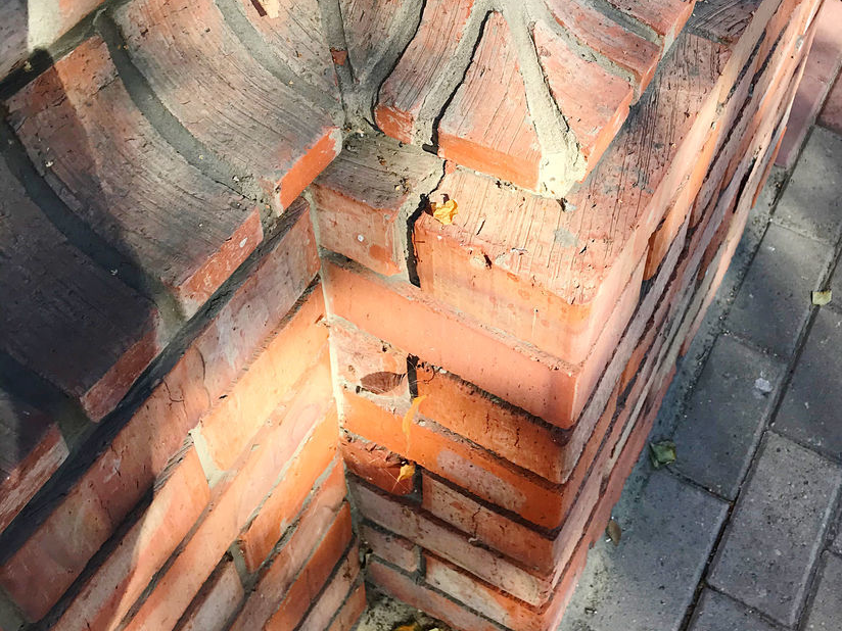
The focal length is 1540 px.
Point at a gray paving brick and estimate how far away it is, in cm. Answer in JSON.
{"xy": [655, 567], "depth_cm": 151.3}
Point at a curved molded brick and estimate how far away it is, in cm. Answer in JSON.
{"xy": [132, 177], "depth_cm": 88.2}
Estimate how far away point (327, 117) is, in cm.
94.9
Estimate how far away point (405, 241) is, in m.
0.996
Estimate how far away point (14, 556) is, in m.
0.848
